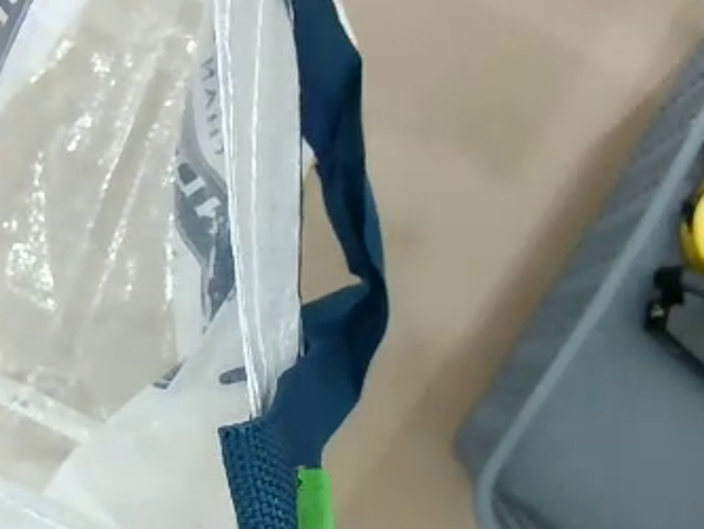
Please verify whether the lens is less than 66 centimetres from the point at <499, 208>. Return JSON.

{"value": true}

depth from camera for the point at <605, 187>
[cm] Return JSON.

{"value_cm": 38.7}

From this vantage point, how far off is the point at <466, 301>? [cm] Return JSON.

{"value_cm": 38.2}

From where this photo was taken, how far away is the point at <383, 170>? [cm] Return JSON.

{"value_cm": 38.3}

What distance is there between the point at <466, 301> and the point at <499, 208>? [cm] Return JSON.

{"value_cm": 5.1}

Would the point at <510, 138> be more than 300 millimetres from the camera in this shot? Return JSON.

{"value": true}

